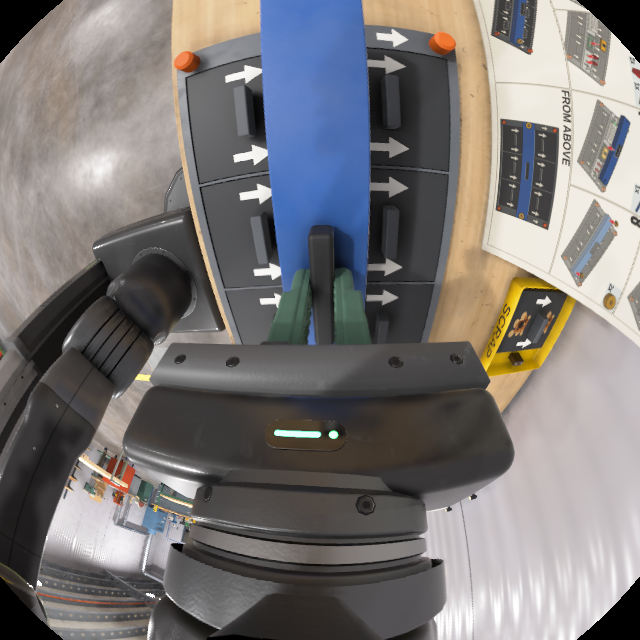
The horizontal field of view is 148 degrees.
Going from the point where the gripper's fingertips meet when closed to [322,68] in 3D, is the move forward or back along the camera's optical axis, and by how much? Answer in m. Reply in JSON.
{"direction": "back", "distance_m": 0.079}

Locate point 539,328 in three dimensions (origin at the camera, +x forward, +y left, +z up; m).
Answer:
(0.289, -0.356, -0.014)

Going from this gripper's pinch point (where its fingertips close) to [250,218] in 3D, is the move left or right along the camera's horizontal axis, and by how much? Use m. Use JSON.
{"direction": "left", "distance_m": 0.069}

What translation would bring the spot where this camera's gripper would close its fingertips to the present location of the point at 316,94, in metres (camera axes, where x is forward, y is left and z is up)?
(-0.068, 0.004, 0.096)

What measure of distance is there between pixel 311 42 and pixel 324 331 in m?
0.183

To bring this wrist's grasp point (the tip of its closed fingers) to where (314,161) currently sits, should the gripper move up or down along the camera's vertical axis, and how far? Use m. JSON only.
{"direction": "up", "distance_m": 0.063}

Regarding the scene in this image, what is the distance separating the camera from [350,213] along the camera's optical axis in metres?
0.137

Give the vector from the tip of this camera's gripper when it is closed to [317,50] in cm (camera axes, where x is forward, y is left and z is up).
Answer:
(-8.6, 0.4, 12.0)

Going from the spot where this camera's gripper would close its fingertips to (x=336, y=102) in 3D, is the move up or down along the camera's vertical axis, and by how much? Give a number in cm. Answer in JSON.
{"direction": "up", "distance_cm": 9.2}

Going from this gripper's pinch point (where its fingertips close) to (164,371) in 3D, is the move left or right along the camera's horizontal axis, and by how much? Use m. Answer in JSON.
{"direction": "left", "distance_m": 0.055}

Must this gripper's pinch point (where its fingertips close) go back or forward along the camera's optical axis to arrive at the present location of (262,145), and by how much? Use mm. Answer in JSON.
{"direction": "forward", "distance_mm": 29}

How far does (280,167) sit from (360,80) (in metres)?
0.070

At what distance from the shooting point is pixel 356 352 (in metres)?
0.075

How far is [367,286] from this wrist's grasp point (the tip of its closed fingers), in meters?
0.134

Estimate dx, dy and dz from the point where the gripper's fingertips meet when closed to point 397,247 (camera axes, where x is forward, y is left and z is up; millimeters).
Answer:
(90, -82, 54)

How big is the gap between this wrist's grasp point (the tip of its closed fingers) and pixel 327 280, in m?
0.022

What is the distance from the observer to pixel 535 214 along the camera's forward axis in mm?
171

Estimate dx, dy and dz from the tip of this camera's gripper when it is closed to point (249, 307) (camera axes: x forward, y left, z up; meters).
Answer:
(0.147, 0.093, -0.009)

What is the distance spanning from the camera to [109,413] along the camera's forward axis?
2.634m

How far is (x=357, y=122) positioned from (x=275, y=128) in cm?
4.5
